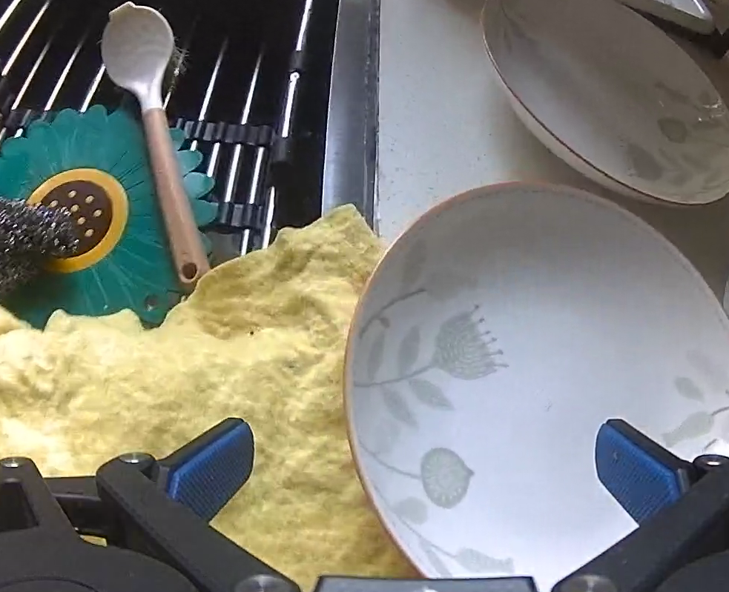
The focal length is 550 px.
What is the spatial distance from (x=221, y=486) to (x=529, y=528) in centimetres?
13.4

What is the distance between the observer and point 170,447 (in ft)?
0.591

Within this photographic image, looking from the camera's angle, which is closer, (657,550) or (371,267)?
(657,550)

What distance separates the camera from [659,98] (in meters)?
0.330

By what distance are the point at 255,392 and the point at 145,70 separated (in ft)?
0.820

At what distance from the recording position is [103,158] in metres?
0.323

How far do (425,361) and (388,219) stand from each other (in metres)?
0.072

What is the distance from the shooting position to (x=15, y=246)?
255mm

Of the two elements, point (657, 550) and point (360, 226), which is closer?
point (657, 550)

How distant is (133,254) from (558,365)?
236mm

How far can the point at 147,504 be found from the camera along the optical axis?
0.264ft

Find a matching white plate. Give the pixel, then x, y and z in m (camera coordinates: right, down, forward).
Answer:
[607, 91], at (0.157, -0.137, 0.324)

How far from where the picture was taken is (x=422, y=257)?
0.212m

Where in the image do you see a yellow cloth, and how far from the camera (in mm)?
(147,379), 189 mm

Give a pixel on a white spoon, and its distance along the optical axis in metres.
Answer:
(147,84), 0.328 metres

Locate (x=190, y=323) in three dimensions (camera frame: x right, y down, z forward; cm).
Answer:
(-8.2, 1.3, 25.2)

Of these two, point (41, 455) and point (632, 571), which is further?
point (41, 455)

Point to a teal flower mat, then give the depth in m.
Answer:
(87, 209), 0.308 m

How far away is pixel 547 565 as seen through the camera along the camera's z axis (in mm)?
190

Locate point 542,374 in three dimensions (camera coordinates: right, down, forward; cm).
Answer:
(7.6, 3.4, 23.0)

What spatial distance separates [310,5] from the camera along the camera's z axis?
1.075 ft

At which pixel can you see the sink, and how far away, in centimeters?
(93, 76), 35.6 centimeters
